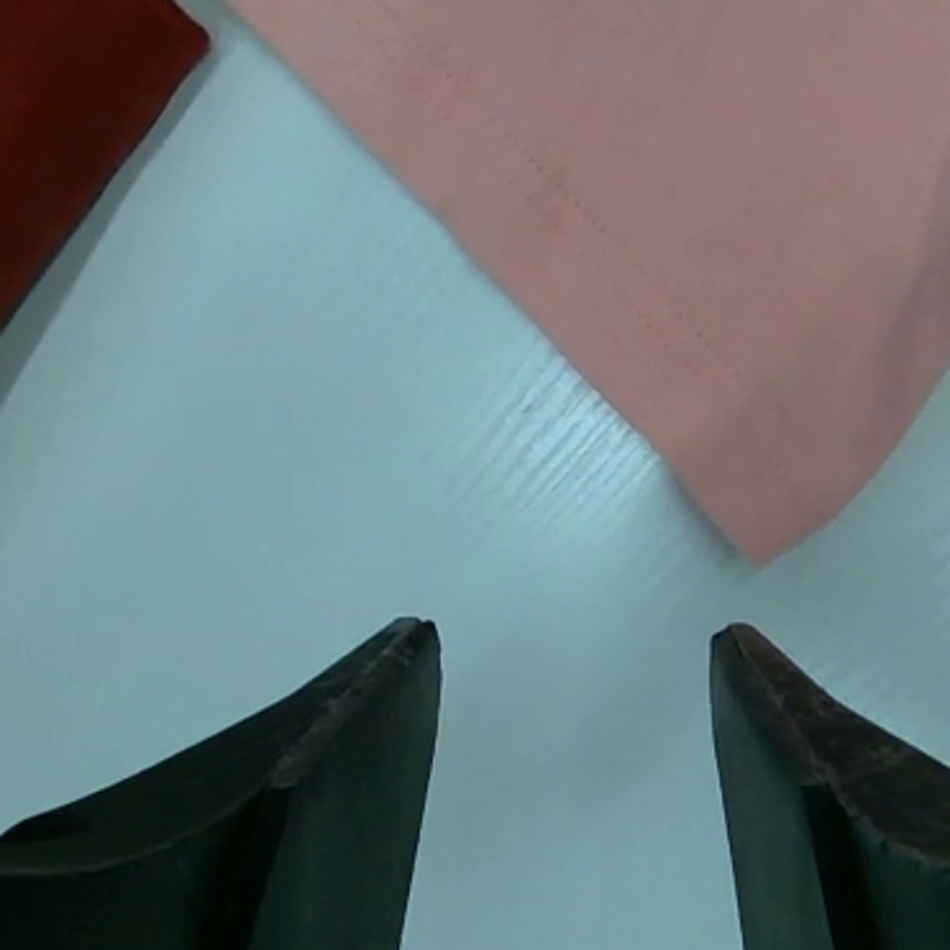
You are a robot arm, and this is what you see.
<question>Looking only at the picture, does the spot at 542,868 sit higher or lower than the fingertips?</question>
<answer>lower</answer>
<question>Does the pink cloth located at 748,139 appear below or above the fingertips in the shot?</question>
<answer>above</answer>
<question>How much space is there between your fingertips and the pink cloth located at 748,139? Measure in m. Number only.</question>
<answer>0.114</answer>
